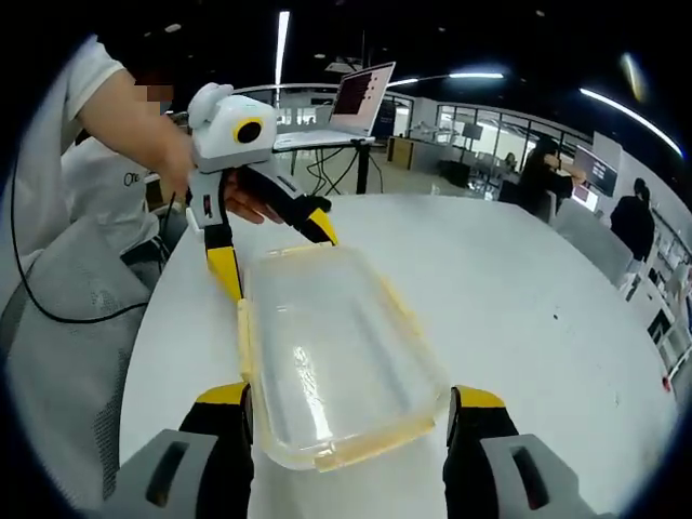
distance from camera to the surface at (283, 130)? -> It's about 4.68 metres away.
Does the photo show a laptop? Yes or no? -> Yes
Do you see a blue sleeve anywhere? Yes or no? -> No
